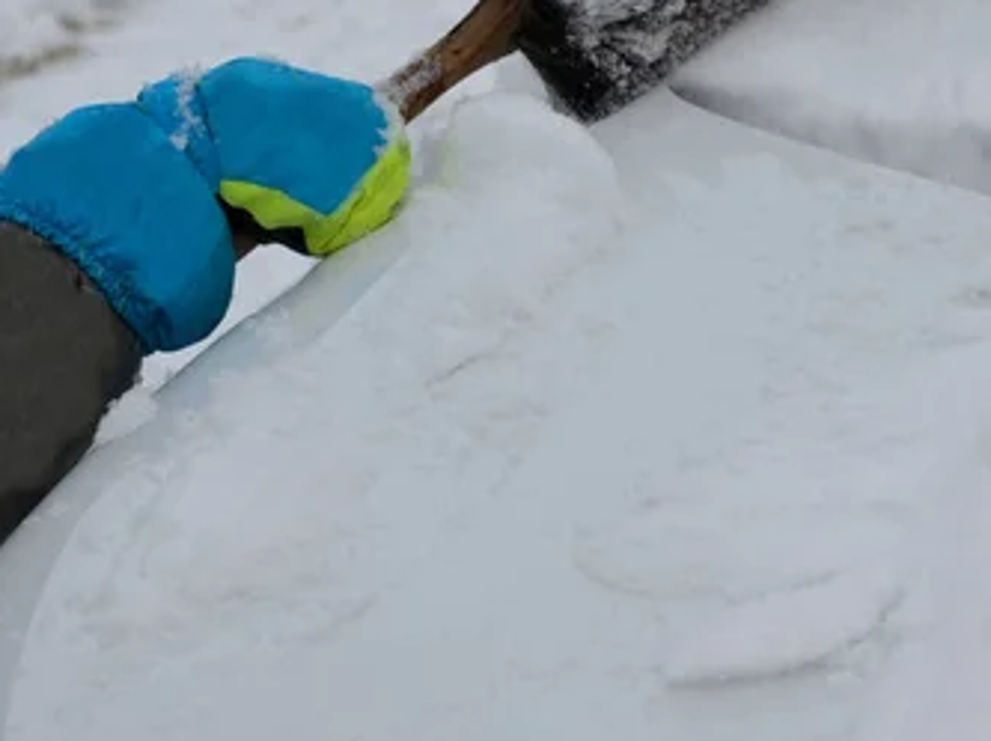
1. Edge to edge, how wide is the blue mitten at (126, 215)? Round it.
Approximately 10 cm.
